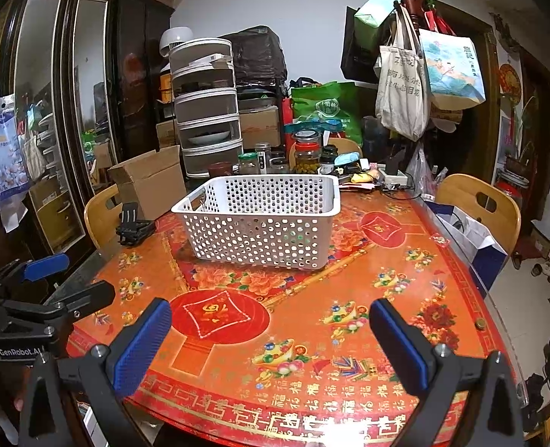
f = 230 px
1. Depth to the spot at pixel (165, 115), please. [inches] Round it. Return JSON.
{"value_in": 49}
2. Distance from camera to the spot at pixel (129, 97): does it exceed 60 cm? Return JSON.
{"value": true}
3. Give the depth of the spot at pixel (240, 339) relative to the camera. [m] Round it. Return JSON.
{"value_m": 0.30}
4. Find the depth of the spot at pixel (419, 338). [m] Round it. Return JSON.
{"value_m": 0.07}
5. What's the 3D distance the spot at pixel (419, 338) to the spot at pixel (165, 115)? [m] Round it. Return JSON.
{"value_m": 1.56}
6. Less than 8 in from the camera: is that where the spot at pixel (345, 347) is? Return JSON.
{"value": false}
